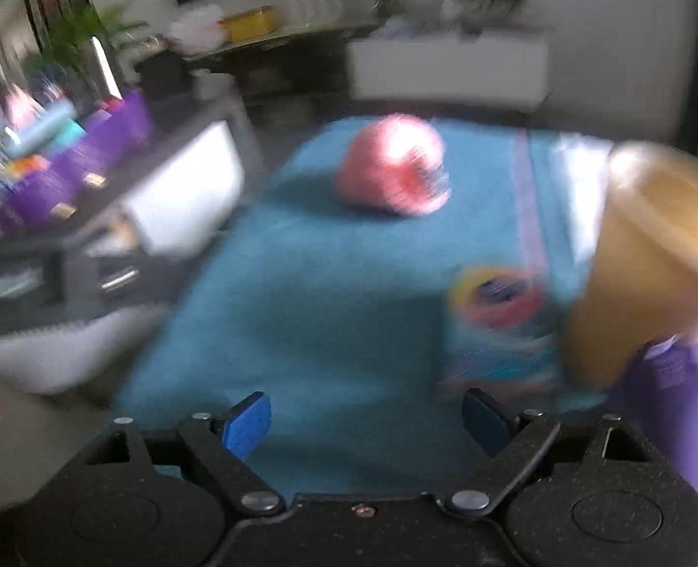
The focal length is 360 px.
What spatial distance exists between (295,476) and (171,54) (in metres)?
0.732

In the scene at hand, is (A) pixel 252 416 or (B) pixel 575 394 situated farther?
(B) pixel 575 394

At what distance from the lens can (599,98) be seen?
3.652 ft

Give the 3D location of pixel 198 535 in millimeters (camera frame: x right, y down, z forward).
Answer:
(-24, 38, 42)

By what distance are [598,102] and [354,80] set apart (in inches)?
41.80

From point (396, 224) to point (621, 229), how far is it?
172 millimetres

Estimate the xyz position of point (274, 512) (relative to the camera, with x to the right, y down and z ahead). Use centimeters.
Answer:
(-1.3, 3.8, 5.1)

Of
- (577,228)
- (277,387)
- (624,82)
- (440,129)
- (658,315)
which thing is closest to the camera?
(658,315)

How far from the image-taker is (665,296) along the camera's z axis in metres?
0.087

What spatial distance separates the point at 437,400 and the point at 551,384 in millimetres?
54

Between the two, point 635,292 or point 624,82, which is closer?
point 635,292

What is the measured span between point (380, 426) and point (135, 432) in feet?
0.362

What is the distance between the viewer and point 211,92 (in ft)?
1.629

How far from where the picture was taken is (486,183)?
0.283 meters

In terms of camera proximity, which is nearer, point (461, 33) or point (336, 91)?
point (461, 33)

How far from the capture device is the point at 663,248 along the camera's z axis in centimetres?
8.1

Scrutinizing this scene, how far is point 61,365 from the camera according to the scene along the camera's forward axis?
34.8 centimetres

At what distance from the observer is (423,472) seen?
137 mm

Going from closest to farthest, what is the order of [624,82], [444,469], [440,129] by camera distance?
[444,469]
[440,129]
[624,82]

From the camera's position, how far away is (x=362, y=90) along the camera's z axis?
1.051 m

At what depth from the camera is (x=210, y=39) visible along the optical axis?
1.143m

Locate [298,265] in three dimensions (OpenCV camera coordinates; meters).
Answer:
(-0.035, -0.013, 0.244)

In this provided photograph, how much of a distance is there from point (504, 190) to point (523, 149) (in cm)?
8.4
